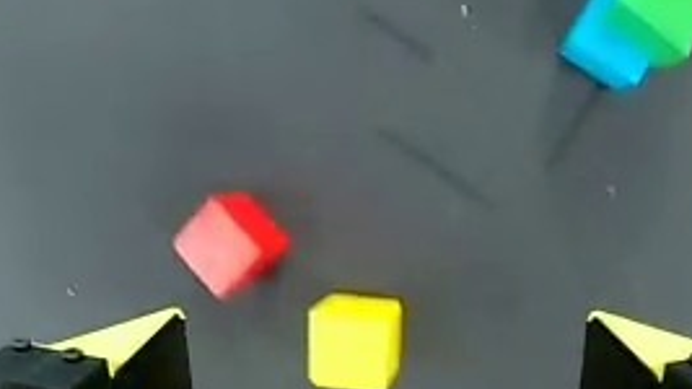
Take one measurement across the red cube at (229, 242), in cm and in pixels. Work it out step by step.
Physical span ≈ 3.7 cm
Edge pixels: (196, 210), (261, 274)
Apparent span = √((261 - 196)² + (274 - 210)²) = 91 px
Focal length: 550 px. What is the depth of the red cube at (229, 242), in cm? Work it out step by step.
Depth = focal length · physical span / apparent span = 550 · 3.7 / 91 = 22.4 cm
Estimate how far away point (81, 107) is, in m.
0.259
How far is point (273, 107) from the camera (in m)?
0.236
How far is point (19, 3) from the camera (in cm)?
27.5
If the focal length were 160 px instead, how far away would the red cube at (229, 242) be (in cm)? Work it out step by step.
Depth = focal length · physical span / apparent span = 160 · 3.7 / 91 = 6.5 cm
